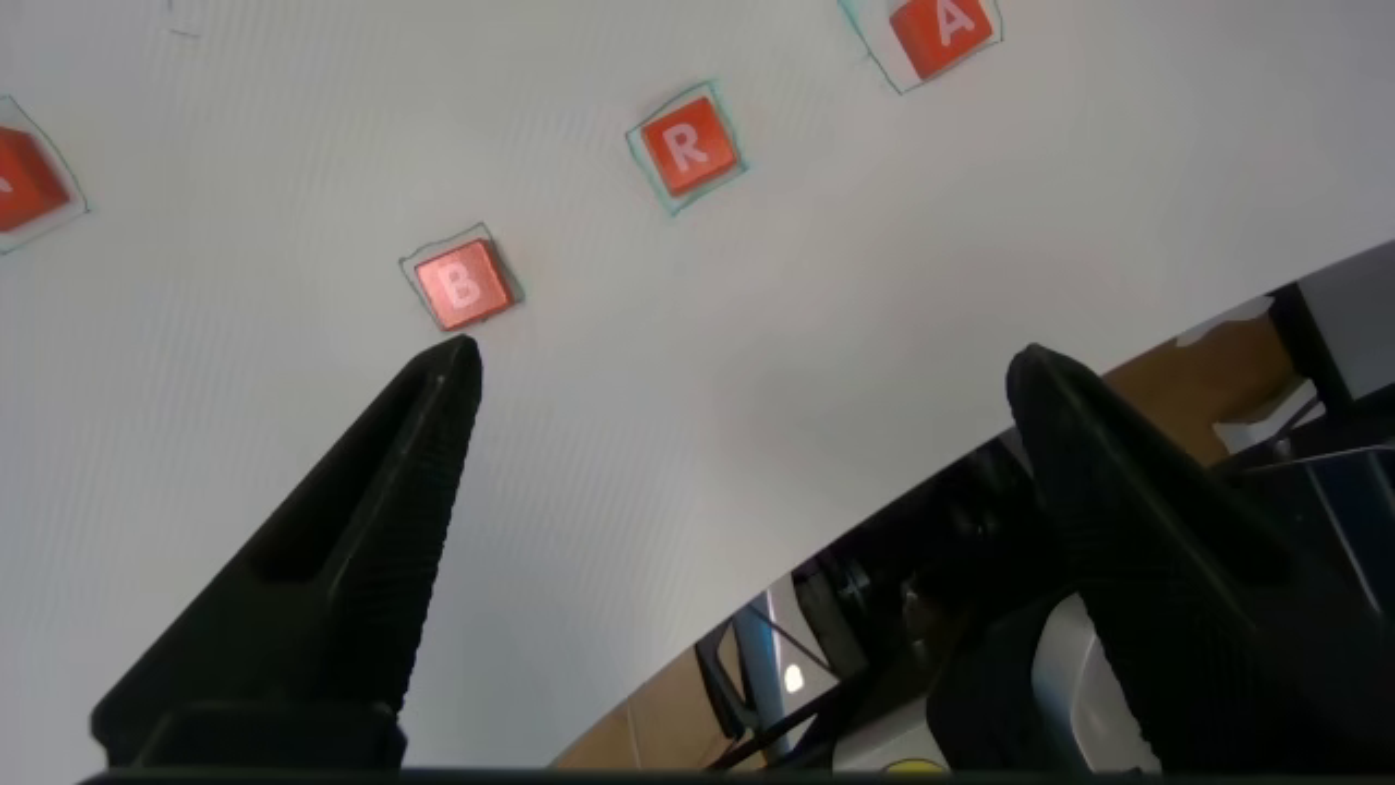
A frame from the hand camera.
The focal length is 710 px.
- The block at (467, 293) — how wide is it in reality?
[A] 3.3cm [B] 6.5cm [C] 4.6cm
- [A] 3.3cm
